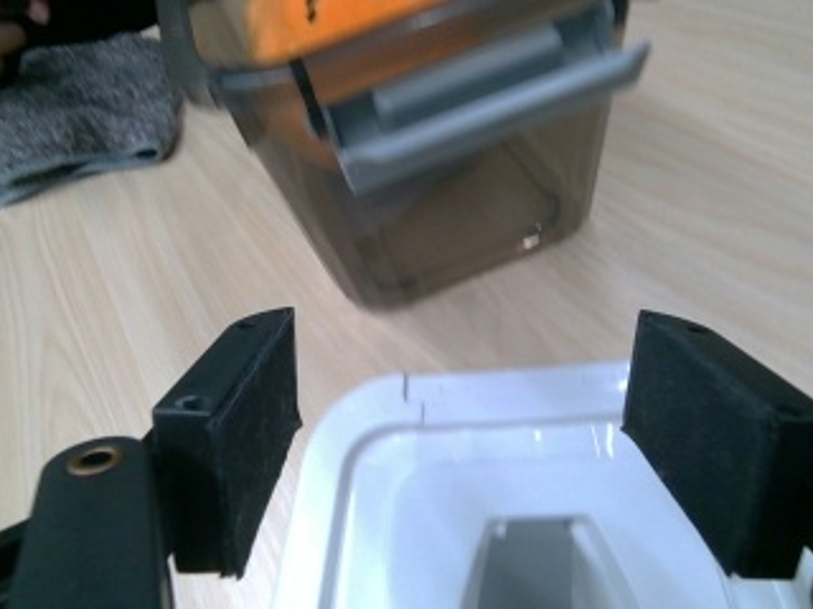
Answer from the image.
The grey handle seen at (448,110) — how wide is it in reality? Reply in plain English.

The grey handle seen at (448,110): about 1.0 in.

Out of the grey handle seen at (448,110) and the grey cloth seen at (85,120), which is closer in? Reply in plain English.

The closer one is the grey handle.

